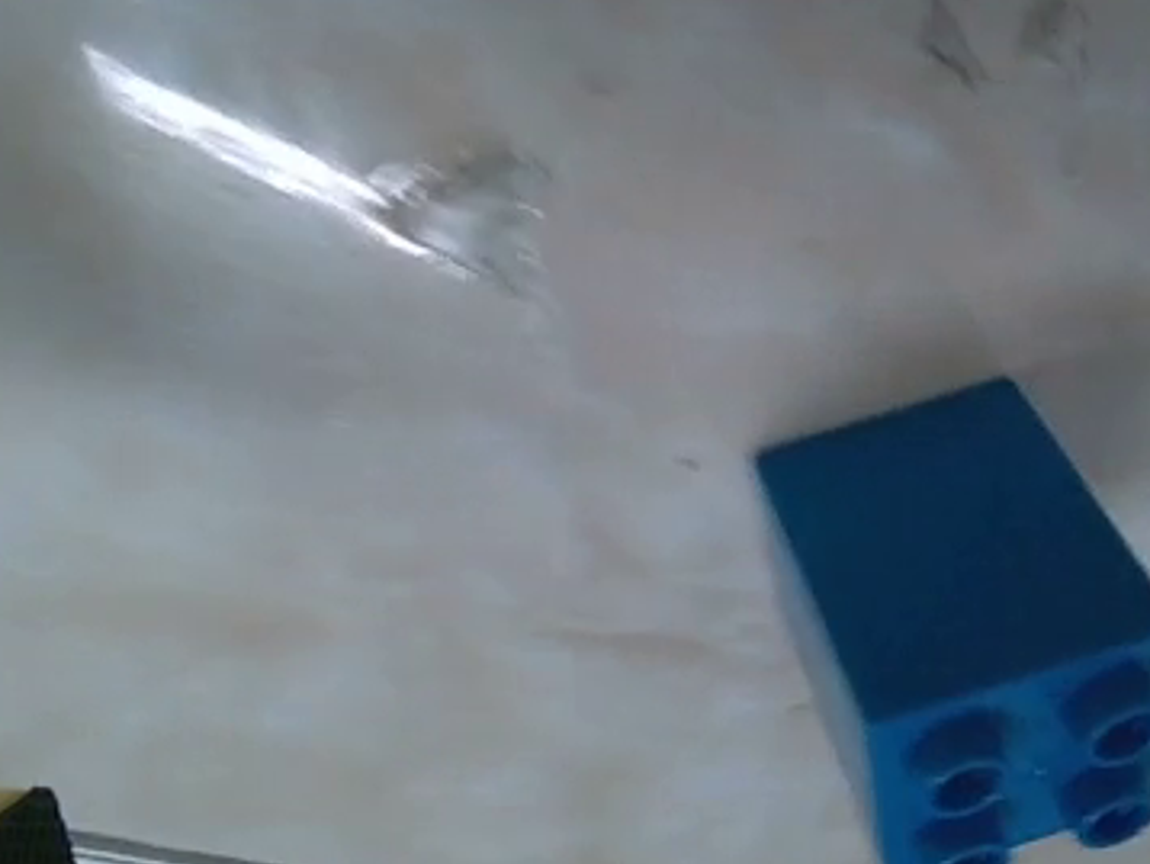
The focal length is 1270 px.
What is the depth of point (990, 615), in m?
0.12
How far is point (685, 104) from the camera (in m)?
0.11
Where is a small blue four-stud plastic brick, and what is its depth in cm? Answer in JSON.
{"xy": [987, 643], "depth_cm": 11.7}
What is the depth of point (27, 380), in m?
0.12
